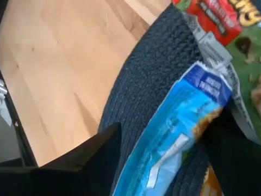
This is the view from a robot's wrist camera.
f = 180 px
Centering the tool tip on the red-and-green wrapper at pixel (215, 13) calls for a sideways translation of 0.9 inches right.
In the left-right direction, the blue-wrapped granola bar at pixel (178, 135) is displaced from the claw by 0.3 inches right.
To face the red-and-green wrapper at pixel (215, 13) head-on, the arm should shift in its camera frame up.
